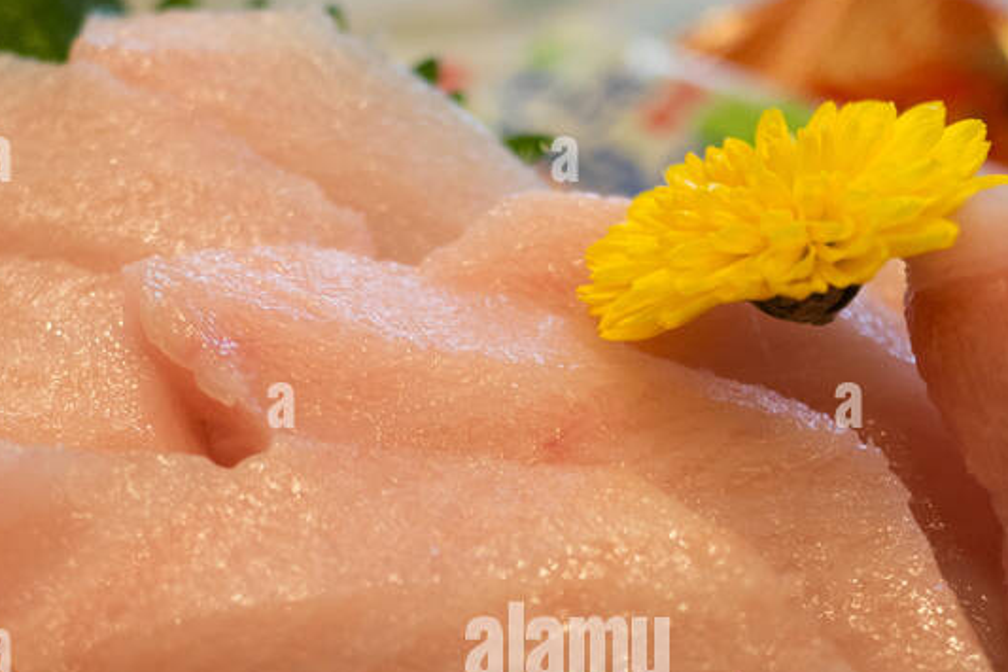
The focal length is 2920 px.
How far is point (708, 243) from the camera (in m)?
0.183
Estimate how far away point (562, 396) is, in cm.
19.0
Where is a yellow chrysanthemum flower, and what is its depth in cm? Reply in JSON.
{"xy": [785, 214], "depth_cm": 18.1}
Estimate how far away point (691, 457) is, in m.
0.188
